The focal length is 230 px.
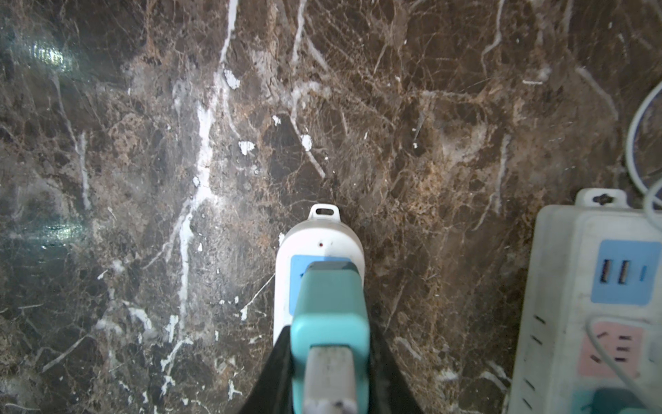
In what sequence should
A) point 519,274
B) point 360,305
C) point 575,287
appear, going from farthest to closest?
point 519,274 > point 575,287 > point 360,305

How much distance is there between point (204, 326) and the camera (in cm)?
16.5

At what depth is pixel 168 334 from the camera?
166mm

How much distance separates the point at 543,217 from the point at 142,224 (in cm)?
26.2

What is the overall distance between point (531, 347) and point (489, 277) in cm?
4.6

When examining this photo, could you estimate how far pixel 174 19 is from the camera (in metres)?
0.142

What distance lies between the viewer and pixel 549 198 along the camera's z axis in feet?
0.499

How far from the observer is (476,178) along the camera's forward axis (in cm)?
15.1

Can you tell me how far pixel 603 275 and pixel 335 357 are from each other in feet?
0.526

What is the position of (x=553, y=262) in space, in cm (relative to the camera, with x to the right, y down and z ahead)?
(13.2, 3.2, 13.7)

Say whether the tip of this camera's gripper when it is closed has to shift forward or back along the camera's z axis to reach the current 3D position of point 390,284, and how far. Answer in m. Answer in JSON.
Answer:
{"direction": "forward", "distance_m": 0.065}

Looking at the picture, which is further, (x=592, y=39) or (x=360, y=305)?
(x=592, y=39)

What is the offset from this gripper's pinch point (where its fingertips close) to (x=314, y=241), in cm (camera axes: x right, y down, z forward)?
(-0.8, -3.2, 3.3)

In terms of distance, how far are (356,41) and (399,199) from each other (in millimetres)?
96

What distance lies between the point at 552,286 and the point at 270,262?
0.572 ft

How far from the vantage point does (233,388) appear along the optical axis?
170 millimetres

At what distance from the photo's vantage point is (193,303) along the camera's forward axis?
163 millimetres

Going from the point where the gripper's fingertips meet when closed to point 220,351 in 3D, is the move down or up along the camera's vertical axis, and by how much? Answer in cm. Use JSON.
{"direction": "down", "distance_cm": 4.8}

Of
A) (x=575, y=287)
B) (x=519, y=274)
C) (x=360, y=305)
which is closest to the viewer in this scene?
(x=360, y=305)

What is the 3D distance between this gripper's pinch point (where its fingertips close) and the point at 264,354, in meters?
0.099

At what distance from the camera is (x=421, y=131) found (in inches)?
5.82

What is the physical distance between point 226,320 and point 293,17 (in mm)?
192

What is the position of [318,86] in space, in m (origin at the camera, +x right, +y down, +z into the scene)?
(-0.008, -0.069, 0.145)

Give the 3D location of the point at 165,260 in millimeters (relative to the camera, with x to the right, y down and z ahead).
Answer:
(-114, 36, 160)

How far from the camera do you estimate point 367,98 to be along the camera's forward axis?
0.146 meters

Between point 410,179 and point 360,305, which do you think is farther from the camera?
point 410,179
